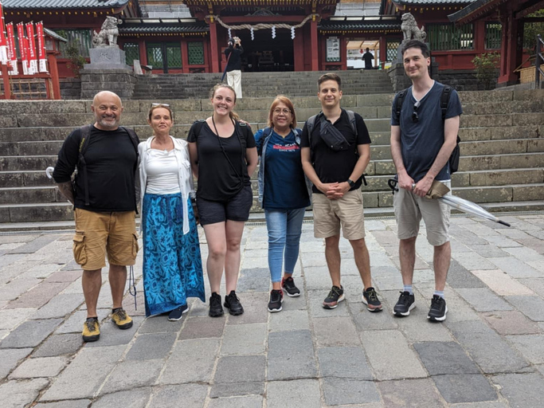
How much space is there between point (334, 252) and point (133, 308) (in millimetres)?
1658

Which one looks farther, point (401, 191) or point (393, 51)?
point (393, 51)

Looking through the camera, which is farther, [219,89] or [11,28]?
[11,28]

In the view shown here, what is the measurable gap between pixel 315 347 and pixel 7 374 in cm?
182

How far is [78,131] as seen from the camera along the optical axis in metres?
2.70

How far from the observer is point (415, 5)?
54.8 feet

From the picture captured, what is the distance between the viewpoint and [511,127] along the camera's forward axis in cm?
786

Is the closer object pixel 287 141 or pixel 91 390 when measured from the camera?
pixel 91 390

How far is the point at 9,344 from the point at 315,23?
57.3 feet

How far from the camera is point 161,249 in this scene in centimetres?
305

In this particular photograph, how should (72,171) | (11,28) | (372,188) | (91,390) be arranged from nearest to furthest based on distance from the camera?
(91,390) < (72,171) < (372,188) < (11,28)

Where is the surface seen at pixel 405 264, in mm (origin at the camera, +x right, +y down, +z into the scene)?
(980, 441, 3100)

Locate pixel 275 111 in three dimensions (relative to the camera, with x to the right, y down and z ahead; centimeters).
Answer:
(2, -67, 308)

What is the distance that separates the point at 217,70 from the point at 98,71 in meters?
6.76

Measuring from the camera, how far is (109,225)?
9.34ft

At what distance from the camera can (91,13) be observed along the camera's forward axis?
55.9 feet

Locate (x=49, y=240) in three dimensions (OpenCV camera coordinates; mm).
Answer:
(-2986, 487, 5580)

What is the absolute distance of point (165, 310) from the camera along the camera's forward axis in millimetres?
3101

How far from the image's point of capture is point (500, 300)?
10.7ft

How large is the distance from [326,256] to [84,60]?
16.7 meters

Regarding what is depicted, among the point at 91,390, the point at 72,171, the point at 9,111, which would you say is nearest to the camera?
the point at 91,390

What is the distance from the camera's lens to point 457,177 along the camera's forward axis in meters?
6.79

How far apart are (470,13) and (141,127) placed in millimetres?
10629
